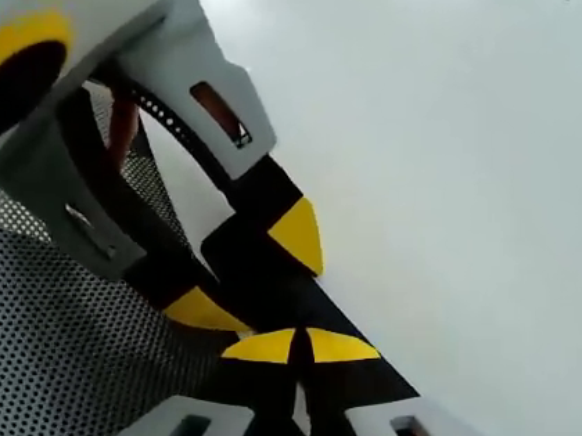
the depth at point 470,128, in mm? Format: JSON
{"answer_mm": 164}
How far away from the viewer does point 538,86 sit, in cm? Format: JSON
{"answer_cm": 16.4}
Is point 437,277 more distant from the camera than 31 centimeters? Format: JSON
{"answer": false}
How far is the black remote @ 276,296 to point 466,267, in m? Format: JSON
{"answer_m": 0.104}
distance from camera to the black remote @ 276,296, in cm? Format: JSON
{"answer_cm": 14.1}
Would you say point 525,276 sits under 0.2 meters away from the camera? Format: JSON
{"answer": true}
